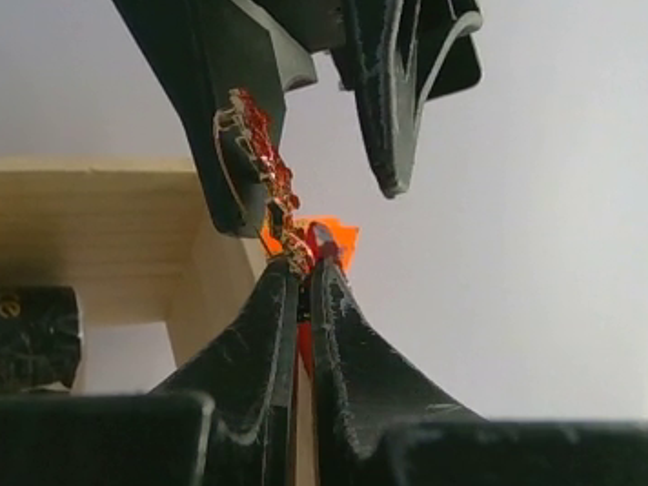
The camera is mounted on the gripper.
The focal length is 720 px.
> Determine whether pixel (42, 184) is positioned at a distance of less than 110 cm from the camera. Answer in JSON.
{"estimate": true}
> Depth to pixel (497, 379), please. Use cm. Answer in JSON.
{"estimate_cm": 95.5}
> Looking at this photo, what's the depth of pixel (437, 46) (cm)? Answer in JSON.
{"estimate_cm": 20.2}
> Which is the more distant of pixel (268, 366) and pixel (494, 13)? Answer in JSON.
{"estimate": "pixel (494, 13)"}
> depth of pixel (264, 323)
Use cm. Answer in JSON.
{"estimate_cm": 10.8}
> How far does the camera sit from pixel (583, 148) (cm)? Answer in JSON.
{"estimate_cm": 89.9}
